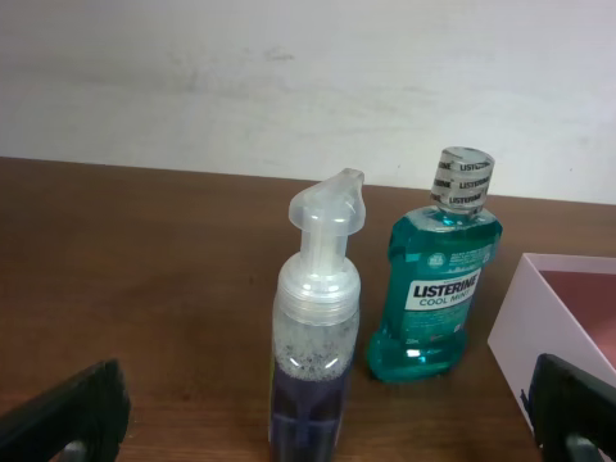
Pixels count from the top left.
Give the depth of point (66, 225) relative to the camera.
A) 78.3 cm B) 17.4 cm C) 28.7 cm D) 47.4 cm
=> D
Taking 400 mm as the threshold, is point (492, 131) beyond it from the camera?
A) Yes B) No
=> A
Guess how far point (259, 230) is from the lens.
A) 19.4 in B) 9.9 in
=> A
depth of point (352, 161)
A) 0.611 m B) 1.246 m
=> A
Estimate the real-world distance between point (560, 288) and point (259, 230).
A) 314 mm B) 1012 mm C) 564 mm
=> A
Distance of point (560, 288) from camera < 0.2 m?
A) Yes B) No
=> B
